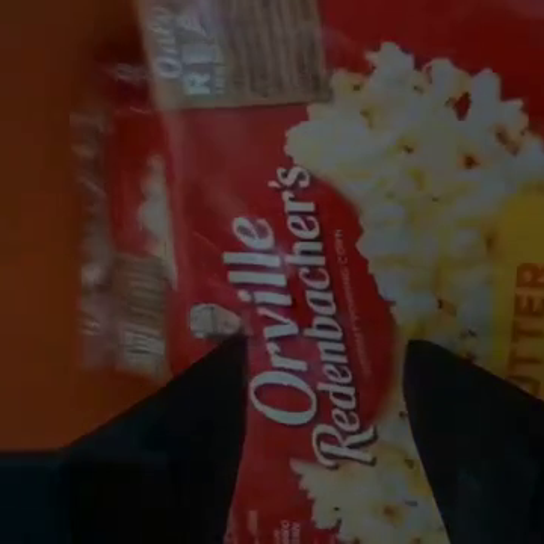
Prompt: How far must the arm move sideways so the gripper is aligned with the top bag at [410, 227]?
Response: That's 0.6 in right.

